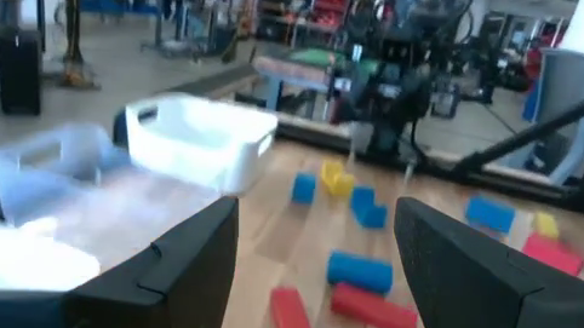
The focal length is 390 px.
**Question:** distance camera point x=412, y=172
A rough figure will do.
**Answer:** Approximately 28 in

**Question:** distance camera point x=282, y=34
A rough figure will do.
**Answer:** Approximately 168 in

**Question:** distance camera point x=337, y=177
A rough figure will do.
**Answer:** Approximately 23 in

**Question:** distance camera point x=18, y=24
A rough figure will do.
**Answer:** Approximately 115 in

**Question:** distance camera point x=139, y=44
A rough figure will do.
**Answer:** Approximately 179 in

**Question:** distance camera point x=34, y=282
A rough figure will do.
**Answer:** Approximately 10 in

